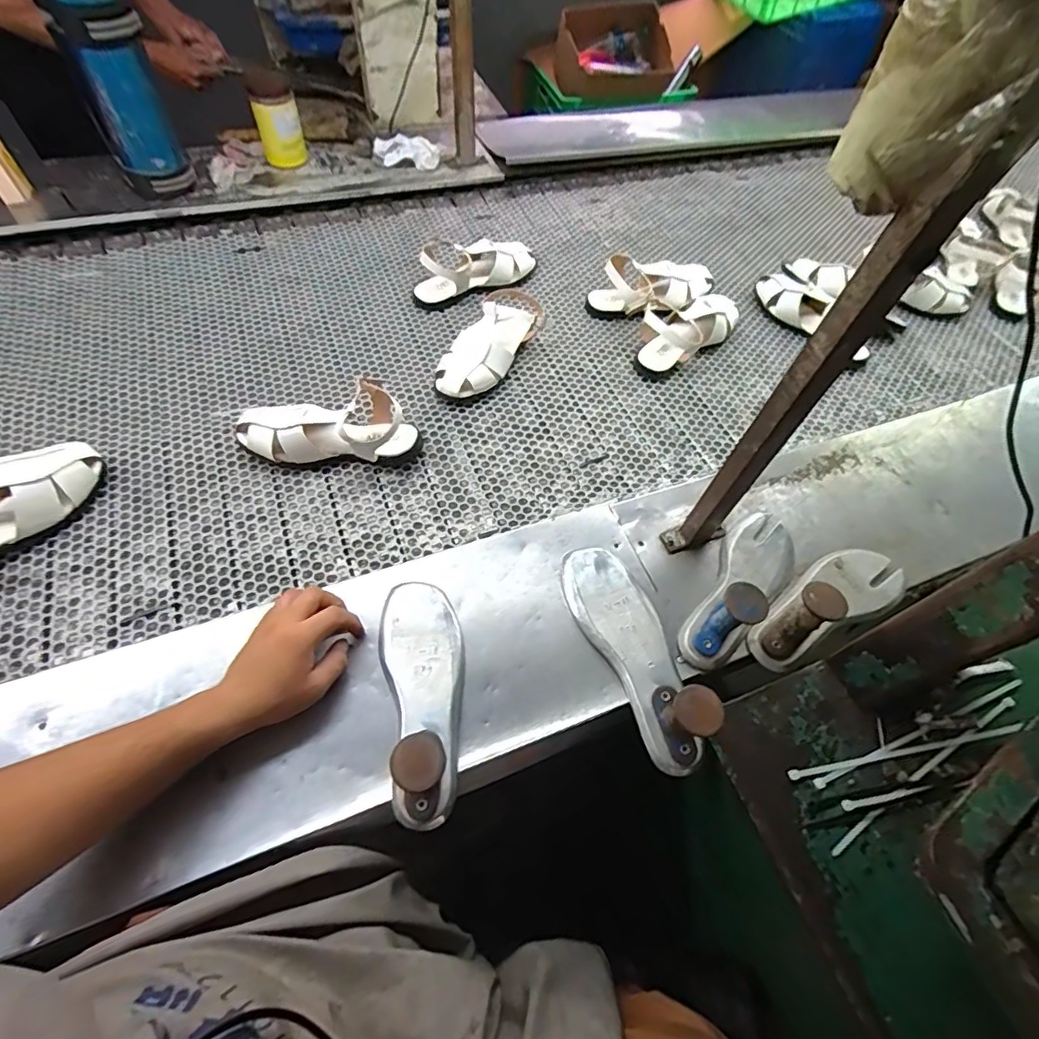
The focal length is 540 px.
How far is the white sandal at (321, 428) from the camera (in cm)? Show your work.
Endpoints: (240, 445), (399, 403)
True size ≈ 22.5 cm
Apparent size = √((399 − 240)² + (445 − 403)²) = 164 px
Distance from the camera = focal length × true size ÷ apparent size = 540 × 22.5 ÷ 164 = 74.1 cm
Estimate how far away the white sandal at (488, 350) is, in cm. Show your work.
Endpoints: (526, 292), (449, 399)
True size ≈ 20.5 cm
Apparent size = √((526 − 449)² + (399 − 292)²) = 132 px
Distance from the camera = focal length × true size ÷ apparent size = 540 × 20.5 ÷ 132 = 83.9 cm
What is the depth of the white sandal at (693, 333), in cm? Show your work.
Endpoints: (636, 359), (738, 308)
True size ≈ 19.6 cm
Apparent size = √((738 − 636)² + (359 − 308)²) = 114 px
Distance from the camera = focal length × true size ÷ apparent size = 540 × 19.6 ÷ 114 = 92.8 cm
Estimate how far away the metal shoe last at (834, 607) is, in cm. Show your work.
Endpoints: (748, 649), (892, 561)
True size ≈ 19.3 cm
Apparent size = √((892 − 748)² + (649 − 561)²) = 169 px
Distance from the camera = focal length × true size ÷ apparent size = 540 × 19.3 ÷ 169 = 61.7 cm
